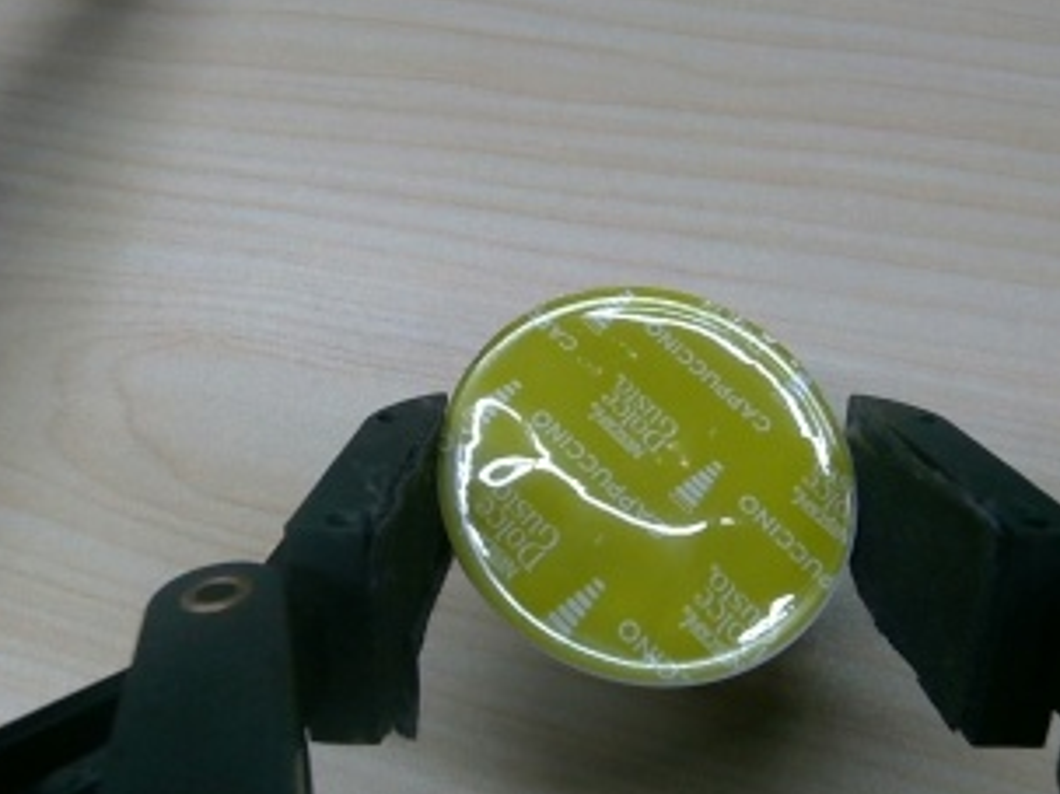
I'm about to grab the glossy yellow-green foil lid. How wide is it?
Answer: 4.5 centimeters
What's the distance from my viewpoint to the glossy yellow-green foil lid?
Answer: 8.2 centimeters
